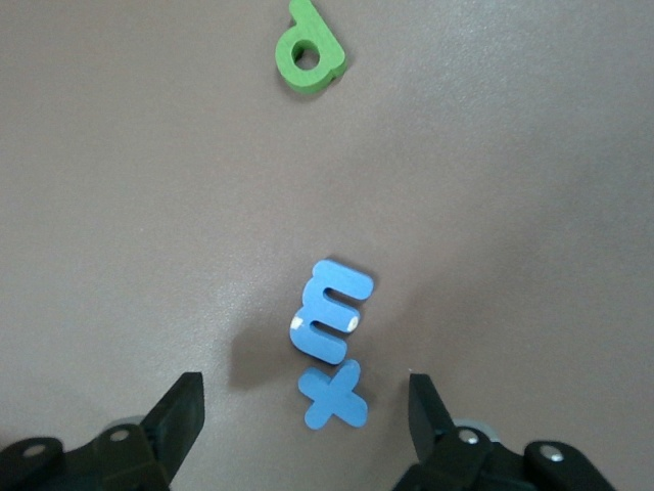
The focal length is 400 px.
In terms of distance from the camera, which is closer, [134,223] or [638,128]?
[638,128]

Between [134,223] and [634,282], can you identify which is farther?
[134,223]

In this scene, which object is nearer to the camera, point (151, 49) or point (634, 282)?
point (634, 282)

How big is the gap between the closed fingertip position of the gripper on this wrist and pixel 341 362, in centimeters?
2.3

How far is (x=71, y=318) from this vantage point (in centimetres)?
17.8

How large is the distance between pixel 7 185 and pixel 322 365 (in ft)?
0.54

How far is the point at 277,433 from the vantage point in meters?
0.17

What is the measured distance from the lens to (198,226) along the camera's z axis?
6.59 inches

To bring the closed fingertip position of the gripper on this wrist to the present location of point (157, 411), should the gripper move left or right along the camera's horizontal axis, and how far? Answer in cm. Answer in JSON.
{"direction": "left", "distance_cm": 4.3}

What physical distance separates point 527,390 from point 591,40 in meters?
0.13

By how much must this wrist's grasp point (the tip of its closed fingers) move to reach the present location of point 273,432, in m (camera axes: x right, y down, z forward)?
(-0.014, 0.014, 0.001)

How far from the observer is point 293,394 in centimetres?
16.4

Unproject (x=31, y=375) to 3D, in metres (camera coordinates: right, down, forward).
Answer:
(-0.139, 0.059, 0.182)

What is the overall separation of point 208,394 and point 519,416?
0.13 meters

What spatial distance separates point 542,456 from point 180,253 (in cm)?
14.6

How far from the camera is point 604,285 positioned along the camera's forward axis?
0.476 feet

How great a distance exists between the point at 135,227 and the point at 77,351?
63 millimetres

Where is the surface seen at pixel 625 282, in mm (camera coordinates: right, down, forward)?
(109, 12, 144)

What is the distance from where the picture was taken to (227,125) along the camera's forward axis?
164mm

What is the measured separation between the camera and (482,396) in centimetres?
15.3

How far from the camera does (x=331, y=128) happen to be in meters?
0.16

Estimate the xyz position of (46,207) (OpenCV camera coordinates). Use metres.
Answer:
(-0.129, -0.019, 0.178)

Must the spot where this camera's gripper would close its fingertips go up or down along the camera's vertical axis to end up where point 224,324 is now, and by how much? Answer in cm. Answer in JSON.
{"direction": "up", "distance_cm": 3.1}

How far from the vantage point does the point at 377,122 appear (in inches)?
6.11

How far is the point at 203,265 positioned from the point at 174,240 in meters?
0.02
